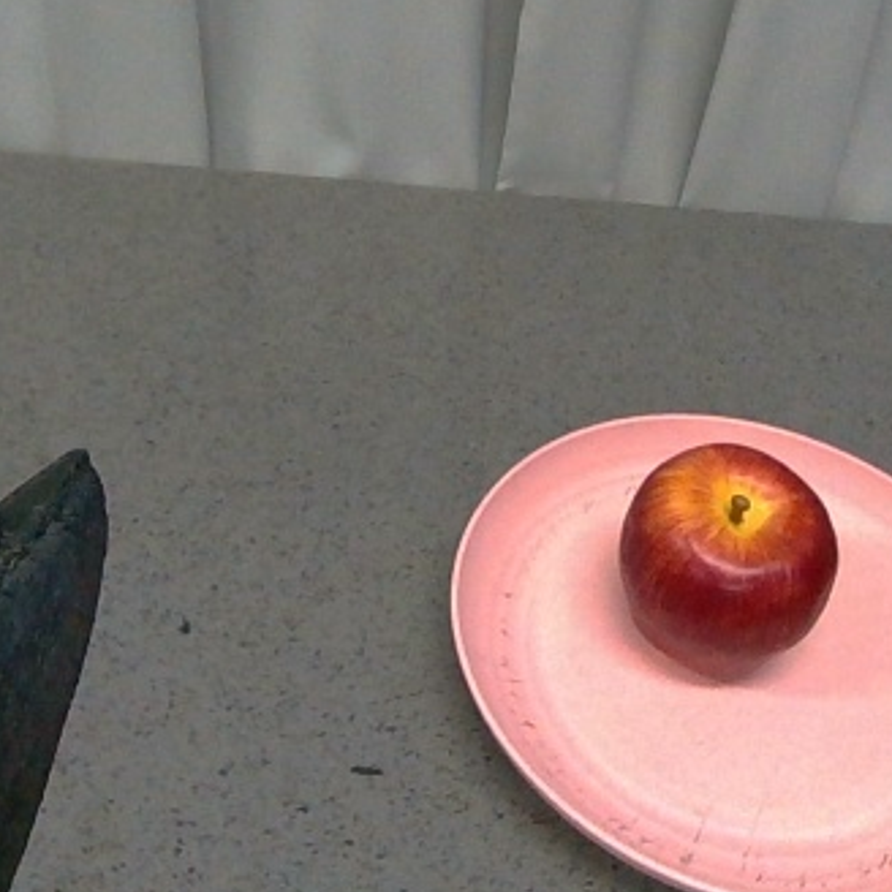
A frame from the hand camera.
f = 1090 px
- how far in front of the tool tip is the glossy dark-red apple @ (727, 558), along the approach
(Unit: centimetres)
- 20.4 centimetres
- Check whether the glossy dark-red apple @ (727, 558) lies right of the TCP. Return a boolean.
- True
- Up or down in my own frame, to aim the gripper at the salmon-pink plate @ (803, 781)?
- Down
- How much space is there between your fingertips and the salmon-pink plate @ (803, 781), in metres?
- 0.337 metres
